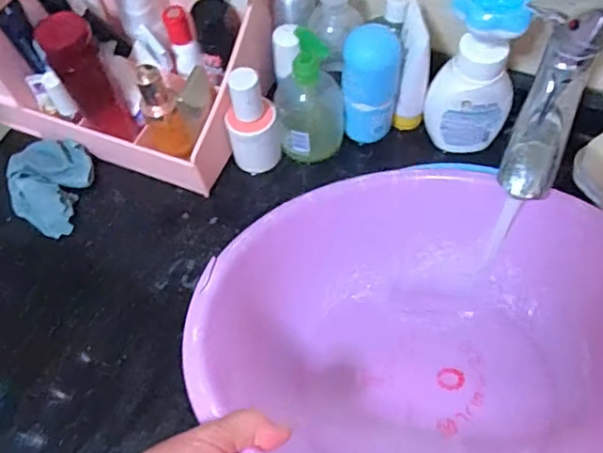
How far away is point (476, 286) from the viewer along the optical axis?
0.526 metres

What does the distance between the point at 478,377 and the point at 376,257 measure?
14.7 centimetres

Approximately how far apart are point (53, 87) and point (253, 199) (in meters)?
0.223

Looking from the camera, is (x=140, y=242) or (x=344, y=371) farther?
(x=140, y=242)

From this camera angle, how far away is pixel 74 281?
0.573 metres

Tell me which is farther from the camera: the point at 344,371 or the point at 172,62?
the point at 172,62

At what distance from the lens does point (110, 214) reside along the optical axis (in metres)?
0.601

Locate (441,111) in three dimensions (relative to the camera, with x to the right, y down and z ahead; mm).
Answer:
(141, -115, 574)

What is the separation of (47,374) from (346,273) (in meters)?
0.294

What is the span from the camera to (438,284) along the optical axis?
1.773 ft

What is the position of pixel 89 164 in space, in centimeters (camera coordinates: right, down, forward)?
(-22.8, -6.7, 61.6)

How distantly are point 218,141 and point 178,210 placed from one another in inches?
3.23

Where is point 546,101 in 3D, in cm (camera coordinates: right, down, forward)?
(20.5, -10.5, 48.0)

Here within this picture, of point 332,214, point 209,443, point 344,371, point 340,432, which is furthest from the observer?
point 332,214

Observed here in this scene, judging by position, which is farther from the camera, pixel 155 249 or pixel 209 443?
pixel 155 249

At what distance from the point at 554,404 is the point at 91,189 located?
484mm

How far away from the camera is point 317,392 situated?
47.0 centimetres

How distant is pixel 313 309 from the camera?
1.750ft

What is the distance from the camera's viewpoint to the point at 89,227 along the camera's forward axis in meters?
0.598

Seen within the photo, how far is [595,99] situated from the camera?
574mm

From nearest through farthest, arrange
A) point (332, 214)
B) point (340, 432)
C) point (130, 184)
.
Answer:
point (340, 432)
point (332, 214)
point (130, 184)

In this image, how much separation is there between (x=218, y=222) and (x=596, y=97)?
0.402 metres

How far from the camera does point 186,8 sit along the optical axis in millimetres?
554
